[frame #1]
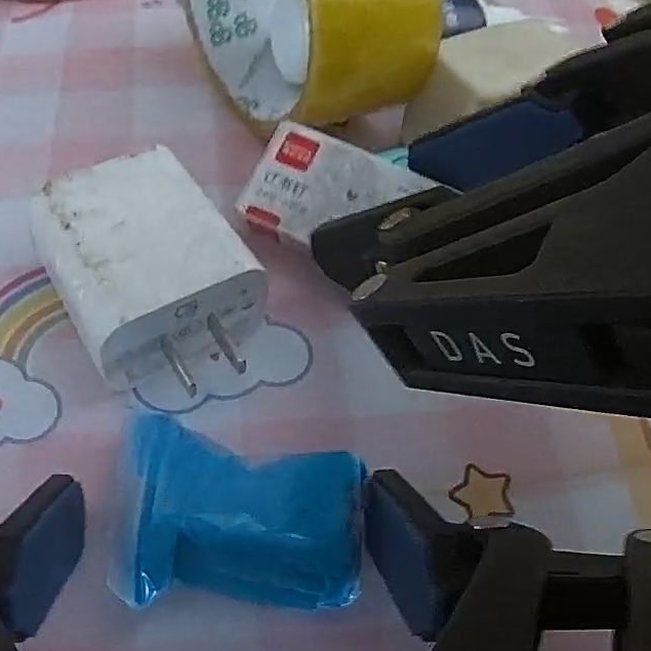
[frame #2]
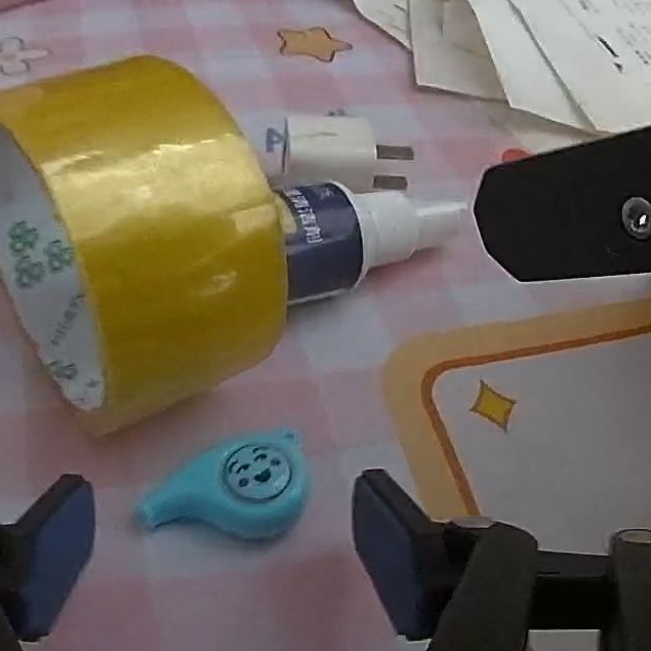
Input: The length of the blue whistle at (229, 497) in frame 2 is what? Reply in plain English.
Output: Best guess, 4.0 cm.
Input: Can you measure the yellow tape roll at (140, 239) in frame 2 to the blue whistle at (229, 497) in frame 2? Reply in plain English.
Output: approx 6.5 cm
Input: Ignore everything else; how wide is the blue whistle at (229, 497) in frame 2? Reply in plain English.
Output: Around 2.2 cm, I'd say.
